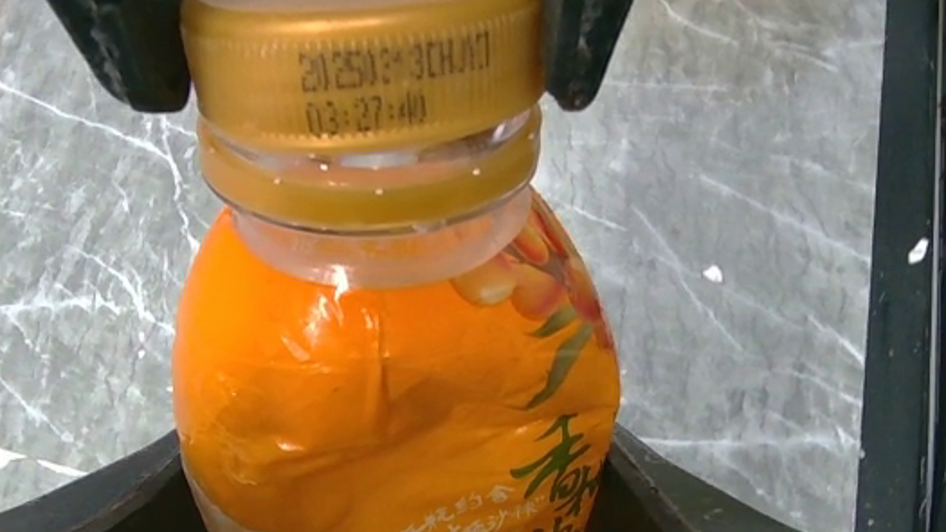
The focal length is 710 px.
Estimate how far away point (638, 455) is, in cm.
11.2
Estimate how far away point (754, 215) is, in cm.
36.2
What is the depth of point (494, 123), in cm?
7.3
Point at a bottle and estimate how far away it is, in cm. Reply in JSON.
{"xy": [397, 368], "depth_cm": 8.3}
